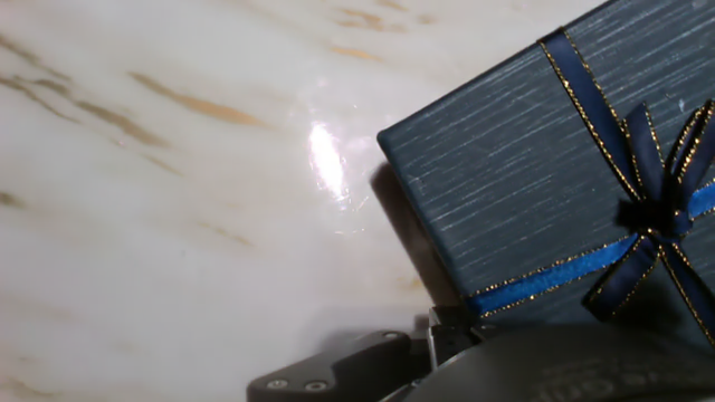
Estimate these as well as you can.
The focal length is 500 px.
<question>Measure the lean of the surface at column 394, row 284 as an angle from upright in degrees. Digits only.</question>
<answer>90</answer>
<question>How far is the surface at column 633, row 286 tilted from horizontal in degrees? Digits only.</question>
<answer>14</answer>
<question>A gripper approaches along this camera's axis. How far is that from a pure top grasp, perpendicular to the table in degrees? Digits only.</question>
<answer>5</answer>
